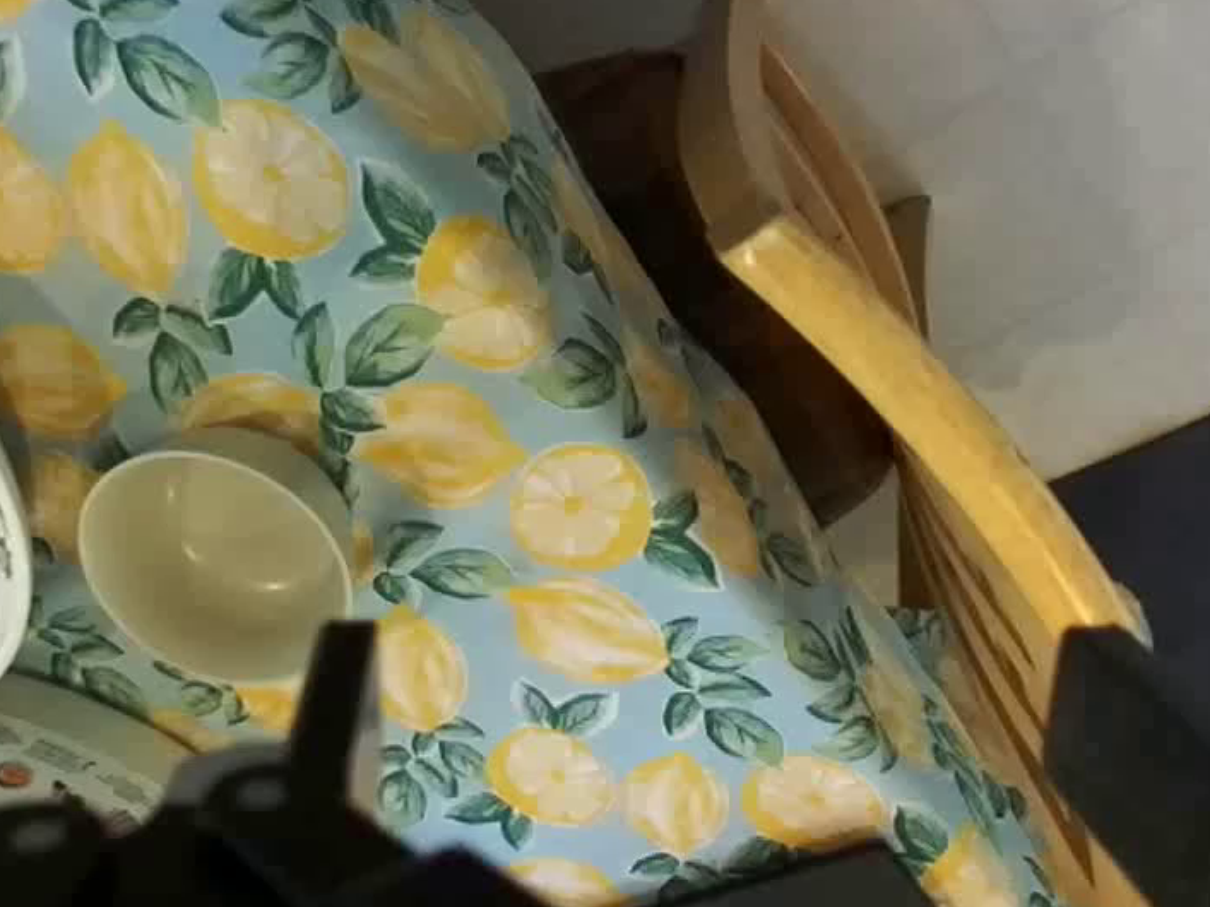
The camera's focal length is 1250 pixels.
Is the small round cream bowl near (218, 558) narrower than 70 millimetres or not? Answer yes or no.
No.
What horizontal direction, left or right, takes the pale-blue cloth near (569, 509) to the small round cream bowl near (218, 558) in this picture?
left
